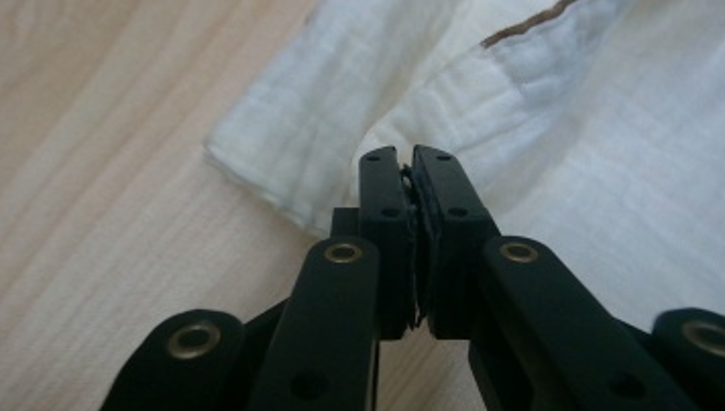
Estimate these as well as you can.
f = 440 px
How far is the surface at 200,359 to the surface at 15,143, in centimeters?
That's roughly 12.0 centimeters.
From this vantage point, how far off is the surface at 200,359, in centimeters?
Depth: 5.8 centimeters.
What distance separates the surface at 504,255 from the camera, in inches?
Approximately 2.9 inches.
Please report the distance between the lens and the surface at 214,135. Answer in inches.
It's about 5.1 inches away.
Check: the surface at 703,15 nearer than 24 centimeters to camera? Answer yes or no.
Yes.
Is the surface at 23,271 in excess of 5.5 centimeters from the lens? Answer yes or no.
Yes.
